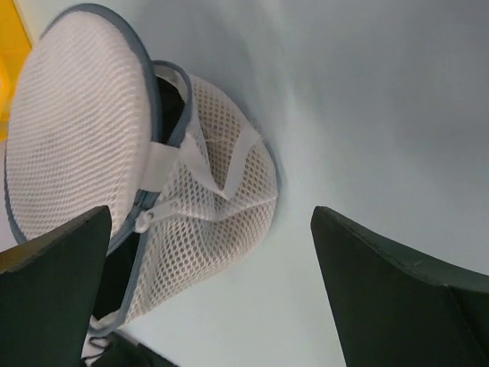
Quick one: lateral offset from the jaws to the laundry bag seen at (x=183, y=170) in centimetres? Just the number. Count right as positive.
-1.3
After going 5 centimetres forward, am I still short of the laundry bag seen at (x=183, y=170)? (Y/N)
N
